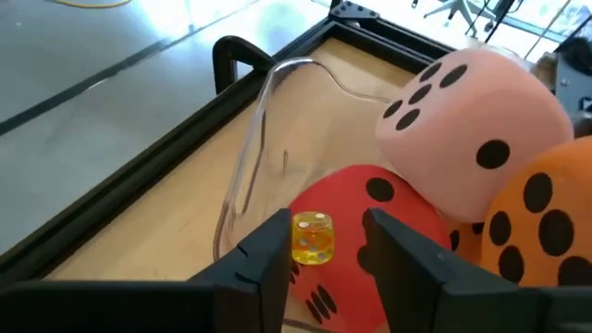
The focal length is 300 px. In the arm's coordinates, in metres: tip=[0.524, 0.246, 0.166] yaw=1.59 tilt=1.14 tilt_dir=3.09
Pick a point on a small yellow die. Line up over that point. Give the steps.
Small yellow die: pixel (313, 238)
Spot straight below the gripper: (322, 232)
Offset right in the image ~ -0.003 m
Offset up in the image ~ -0.001 m
Image right, in the arm's axes = (cos(yaw), sin(yaw)) = (cos(1.59), sin(1.59)) = (-0.019, 1.000)
Image up, in the arm's axes = (-sin(yaw), cos(yaw)) = (-1.000, -0.019)
Move = offset right * image right + offset up * image up = -0.003 * (-0.019, 1.000) + (-0.001) * (-1.000, -0.019) = (0.001, -0.003) m
New position = tip + move = (0.524, 0.246) + (0.001, -0.003) = (0.525, 0.243) m
Distance to move = sqrt(0.001**2 + (-0.003)**2) = 0.003 m
Lined up before moving (within 0.02 m)? 0.003 < 0.02, so yes
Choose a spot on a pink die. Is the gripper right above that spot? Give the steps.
Pink die: pixel (472, 110)
Spot straight below the gripper: (322, 232)
Offset right in the image ~ 0.079 m
Offset up in the image ~ 0.069 m
Image right, in the arm's axes = (cos(yaw), sin(yaw)) = (cos(1.59), sin(1.59)) = (-0.019, 1.000)
Image up, in the arm's axes = (-sin(yaw), cos(yaw)) = (-1.000, -0.019)
Move = offset right * image right + offset up * image up = 0.079 * (-0.019, 1.000) + 0.069 * (-1.000, -0.019) = (-0.071, 0.078) m
New position = tip + move = (0.524, 0.246) + (-0.071, 0.078) = (0.453, 0.324) m
Distance to move = sqrt((-0.071)**2 + 0.078**2) = 0.105 m
Lined up (within 0.02 m)? 0.105 >= 0.02, so no
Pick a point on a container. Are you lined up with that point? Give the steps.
Container: pixel (254, 158)
Spot straight below the gripper: (322, 232)
Offset right in the image ~ -0.036 m
Offset up in the image ~ 0.149 m
Image right, in the arm's axes = (cos(yaw), sin(yaw)) = (cos(1.59), sin(1.59)) = (-0.019, 1.000)
Image up, in the arm's axes = (-sin(yaw), cos(yaw)) = (-1.000, -0.019)
Move = offset right * image right + offset up * image up = -0.036 * (-0.019, 1.000) + 0.149 * (-1.000, -0.019) = (-0.148, -0.039) m
New position = tip + move = (0.524, 0.246) + (-0.148, -0.039) = (0.376, 0.207) m
Distance to move = sqrt((-0.148)**2 + (-0.039)**2) = 0.153 m
Lined up (within 0.02 m)? 0.153 >= 0.02, so no
